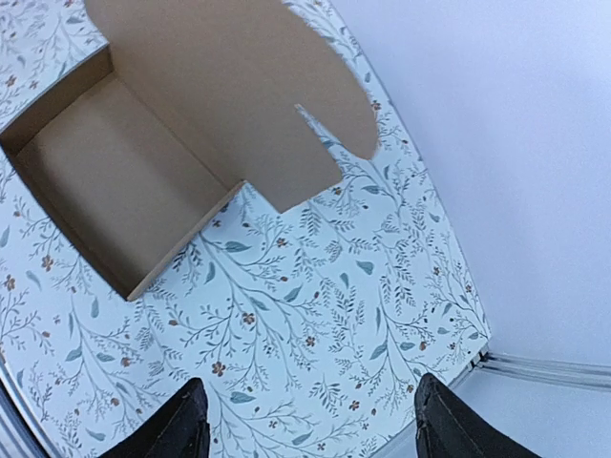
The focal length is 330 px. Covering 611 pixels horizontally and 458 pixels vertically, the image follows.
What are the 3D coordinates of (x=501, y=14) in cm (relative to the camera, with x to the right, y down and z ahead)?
(24.6, -26.9, 30.0)

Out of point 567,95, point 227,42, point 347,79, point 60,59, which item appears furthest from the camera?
point 60,59

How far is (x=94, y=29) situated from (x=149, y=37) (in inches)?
10.40

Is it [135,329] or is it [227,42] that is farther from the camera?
[135,329]

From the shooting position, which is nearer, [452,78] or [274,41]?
[274,41]

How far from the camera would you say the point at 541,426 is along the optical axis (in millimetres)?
350

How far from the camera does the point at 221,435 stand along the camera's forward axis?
35.2cm

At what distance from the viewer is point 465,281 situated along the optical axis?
54.3cm

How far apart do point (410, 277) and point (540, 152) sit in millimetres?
274

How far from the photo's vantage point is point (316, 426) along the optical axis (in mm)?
401

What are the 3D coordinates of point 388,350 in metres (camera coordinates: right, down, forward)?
(0.123, 0.187, 0.460)

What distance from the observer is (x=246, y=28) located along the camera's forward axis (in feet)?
0.50

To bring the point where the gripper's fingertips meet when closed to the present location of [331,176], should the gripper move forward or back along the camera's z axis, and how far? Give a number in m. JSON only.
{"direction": "forward", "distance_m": 0.132}

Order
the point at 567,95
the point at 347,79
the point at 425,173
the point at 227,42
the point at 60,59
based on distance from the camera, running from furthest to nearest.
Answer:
the point at 425,173 → the point at 60,59 → the point at 567,95 → the point at 227,42 → the point at 347,79

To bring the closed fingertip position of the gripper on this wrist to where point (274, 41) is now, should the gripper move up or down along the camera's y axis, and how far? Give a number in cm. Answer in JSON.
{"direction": "up", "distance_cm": 15.0}

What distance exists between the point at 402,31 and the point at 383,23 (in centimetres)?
4.4

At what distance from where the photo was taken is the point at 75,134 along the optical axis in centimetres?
33.8

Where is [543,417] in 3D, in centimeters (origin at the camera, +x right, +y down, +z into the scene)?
(37.9, 30.5, 36.4)

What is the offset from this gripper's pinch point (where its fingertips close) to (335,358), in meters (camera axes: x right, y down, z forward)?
(0.038, 0.129, 0.334)

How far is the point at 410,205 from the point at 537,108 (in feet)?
0.83

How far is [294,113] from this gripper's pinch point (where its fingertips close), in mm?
159

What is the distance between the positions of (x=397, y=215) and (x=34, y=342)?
1.789 ft

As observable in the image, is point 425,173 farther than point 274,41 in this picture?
Yes

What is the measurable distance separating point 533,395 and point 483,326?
171 mm

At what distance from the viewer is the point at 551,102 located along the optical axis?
0.999ft

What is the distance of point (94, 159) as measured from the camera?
0.34m

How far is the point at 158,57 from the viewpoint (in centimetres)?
24.7
